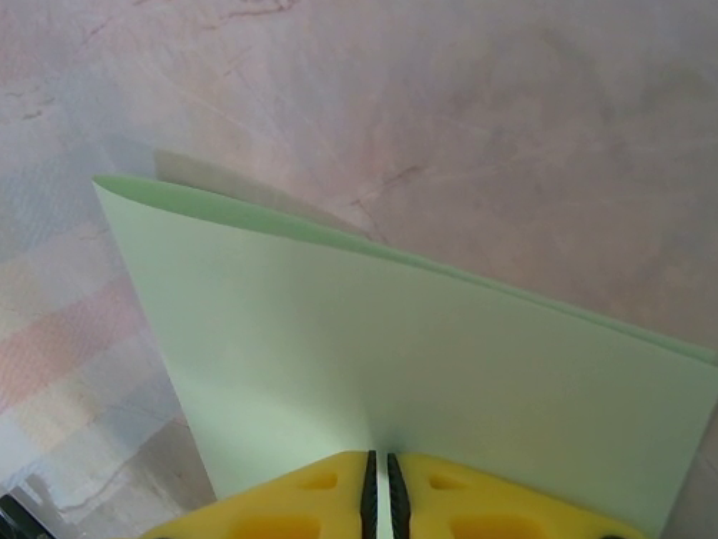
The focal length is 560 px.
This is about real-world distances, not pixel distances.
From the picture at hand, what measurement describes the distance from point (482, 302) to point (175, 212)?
54mm

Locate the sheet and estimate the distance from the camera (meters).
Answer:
(398,338), 0.075 meters

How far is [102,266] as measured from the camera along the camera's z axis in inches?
5.00

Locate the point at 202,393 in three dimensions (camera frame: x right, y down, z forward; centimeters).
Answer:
(-3.4, 2.7, 12.2)

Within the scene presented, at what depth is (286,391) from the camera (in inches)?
3.91

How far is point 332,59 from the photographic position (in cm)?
6.1

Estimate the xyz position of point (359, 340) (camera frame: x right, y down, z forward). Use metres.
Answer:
(0.000, 0.010, 0.080)

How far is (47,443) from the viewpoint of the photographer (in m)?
0.269

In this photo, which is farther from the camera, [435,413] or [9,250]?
[9,250]

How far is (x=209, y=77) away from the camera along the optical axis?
75 millimetres

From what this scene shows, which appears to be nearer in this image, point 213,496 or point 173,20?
point 173,20

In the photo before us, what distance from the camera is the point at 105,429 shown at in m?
0.193

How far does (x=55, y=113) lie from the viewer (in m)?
0.106

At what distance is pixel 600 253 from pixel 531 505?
0.116 ft

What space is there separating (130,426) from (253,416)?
0.079m

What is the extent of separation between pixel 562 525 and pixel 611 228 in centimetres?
3.6

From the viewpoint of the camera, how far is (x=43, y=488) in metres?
0.347

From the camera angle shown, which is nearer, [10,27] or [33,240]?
[10,27]
